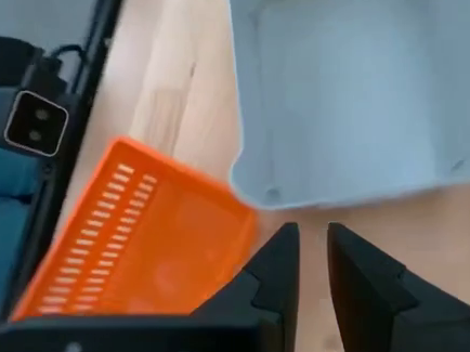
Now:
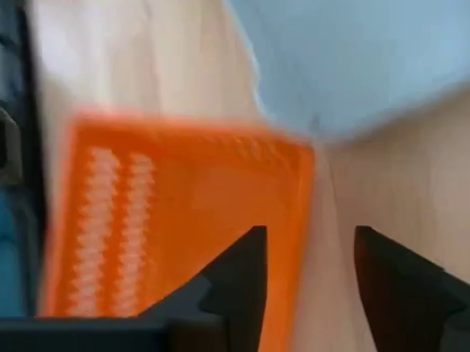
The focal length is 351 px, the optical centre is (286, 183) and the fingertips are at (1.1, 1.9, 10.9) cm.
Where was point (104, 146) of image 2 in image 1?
[128, 161]
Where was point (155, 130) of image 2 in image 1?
[166, 163]
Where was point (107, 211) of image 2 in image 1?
[113, 205]
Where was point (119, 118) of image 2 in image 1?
[145, 150]
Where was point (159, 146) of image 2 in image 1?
[164, 176]
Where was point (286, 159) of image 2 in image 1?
[238, 213]
